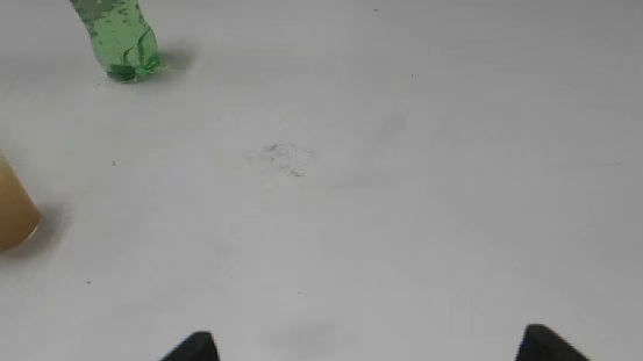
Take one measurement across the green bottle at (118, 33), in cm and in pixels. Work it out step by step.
Physical size ≈ 5.3 cm
Edges: (93, 45), (145, 21)
Size in pixels = √((145 − 93)² + (45 − 21)²) = 57 px
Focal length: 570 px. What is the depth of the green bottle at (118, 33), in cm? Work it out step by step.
Distance from the camera = focal length × physical size ÷ size in pixels = 570 × 5.3 ÷ 57 = 53.0 cm
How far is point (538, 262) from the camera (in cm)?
40.1
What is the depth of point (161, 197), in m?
0.467
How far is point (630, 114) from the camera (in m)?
0.490
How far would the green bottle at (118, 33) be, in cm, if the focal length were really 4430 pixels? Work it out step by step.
Distance from the camera = focal length × physical size ÷ size in pixels = 4430 × 5.3 ÷ 57 = 411.9 cm
